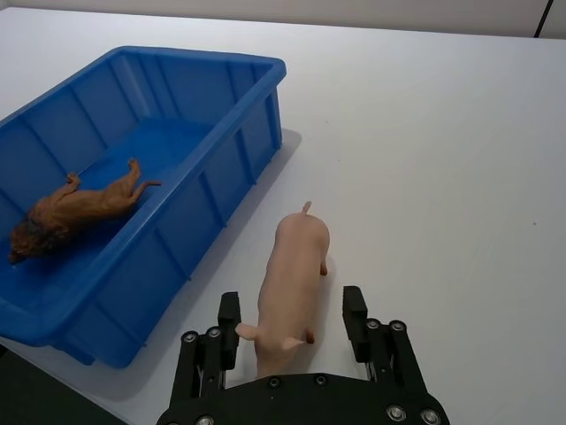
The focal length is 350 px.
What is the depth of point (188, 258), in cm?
22.5
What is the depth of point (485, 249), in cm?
22.3
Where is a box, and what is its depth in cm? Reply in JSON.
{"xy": [204, 196], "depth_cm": 22.0}
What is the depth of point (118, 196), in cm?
25.4
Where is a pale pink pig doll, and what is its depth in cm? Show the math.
Pixel: (292, 266)
Endpoints: (262, 281), (319, 304)
Size in the image = sqrt((319 - 262)**2 + (304 - 281)**2) = 61 px
Real size ~ 3.2 cm
Distance from the camera = focal length * real size / size in the image = 350 * 3.2 / 61 = 18.4 cm
